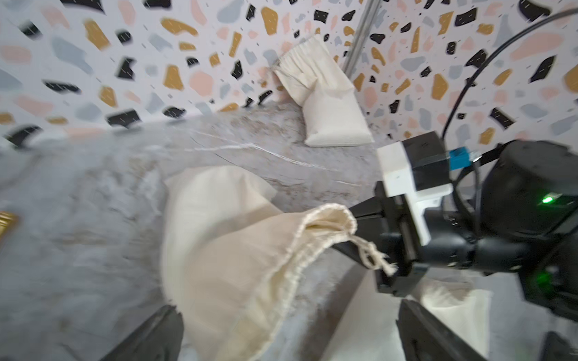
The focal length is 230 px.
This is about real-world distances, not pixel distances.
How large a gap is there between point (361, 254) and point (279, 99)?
567 millimetres

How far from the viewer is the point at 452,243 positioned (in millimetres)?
205

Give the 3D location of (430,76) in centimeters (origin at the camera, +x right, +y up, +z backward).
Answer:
(38.5, 26.4, -63.0)

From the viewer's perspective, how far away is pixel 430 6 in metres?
0.586

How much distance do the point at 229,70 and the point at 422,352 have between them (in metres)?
0.585

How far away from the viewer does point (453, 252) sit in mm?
206

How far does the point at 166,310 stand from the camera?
0.085 metres

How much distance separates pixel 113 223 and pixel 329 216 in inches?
12.62

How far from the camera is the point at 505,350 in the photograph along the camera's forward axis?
14.82 inches

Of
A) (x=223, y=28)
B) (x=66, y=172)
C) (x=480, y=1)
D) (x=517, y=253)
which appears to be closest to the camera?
(x=517, y=253)

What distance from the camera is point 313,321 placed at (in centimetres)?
32.6

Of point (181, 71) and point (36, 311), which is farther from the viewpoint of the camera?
point (181, 71)

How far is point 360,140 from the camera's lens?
0.585 metres

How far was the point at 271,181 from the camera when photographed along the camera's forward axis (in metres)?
0.469

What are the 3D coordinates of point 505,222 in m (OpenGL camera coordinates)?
(0.175, -0.032, -0.186)

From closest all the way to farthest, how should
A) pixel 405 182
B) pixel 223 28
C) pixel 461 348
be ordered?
pixel 461 348
pixel 405 182
pixel 223 28

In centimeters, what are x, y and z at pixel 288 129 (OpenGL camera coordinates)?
(-0.2, 12.0, -59.4)

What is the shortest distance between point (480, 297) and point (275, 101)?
2.006 ft

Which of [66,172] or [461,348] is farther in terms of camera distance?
[66,172]

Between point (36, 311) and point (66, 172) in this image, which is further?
point (66, 172)

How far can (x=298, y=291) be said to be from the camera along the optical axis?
34.8cm

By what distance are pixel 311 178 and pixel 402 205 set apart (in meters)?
0.290

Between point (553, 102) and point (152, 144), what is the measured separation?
2.693 ft
